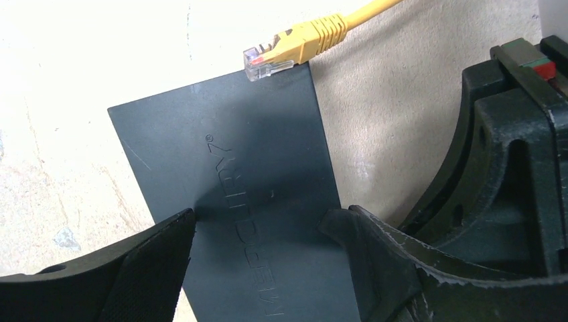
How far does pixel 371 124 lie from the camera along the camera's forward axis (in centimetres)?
15.7

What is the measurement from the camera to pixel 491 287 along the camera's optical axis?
0.160 ft

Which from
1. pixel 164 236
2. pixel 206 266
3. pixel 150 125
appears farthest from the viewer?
pixel 206 266

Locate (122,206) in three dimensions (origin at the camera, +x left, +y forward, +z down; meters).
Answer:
(0.105, 0.181, 0.027)

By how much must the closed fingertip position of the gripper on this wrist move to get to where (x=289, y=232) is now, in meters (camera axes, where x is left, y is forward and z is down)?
(-0.008, 0.002, 0.012)

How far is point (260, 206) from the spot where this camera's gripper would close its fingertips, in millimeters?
7

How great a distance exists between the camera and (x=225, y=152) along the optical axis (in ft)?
0.455

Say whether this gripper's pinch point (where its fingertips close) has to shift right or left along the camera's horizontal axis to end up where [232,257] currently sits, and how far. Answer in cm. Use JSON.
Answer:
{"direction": "left", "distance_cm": 2.2}

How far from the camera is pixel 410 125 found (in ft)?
0.512

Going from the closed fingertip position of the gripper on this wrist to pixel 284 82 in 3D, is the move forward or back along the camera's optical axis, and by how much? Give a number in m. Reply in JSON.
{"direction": "back", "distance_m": 0.018}

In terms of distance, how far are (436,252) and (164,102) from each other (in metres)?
0.126

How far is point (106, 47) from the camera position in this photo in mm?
153

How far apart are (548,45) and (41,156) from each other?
25.2 centimetres

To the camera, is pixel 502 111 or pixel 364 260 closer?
pixel 502 111

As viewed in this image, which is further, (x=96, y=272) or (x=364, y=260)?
(x=364, y=260)

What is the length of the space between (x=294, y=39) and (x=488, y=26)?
0.100 metres

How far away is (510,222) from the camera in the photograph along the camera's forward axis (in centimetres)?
9.3

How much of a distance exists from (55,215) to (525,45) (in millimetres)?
262

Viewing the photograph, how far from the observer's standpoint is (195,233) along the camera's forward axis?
15.3 centimetres

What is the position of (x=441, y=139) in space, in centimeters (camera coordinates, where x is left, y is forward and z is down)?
(-8.4, 15.7, -1.3)

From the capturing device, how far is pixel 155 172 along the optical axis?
14.4 centimetres

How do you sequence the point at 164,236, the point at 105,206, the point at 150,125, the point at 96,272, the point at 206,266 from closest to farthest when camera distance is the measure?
the point at 96,272
the point at 164,236
the point at 150,125
the point at 206,266
the point at 105,206

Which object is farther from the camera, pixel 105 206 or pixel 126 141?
pixel 105 206

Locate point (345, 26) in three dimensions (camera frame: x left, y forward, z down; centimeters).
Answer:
(-2.3, 11.4, -5.5)

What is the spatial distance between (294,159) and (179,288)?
0.248ft

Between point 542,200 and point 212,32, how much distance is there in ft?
0.496

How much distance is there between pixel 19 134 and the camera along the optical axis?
0.557 feet
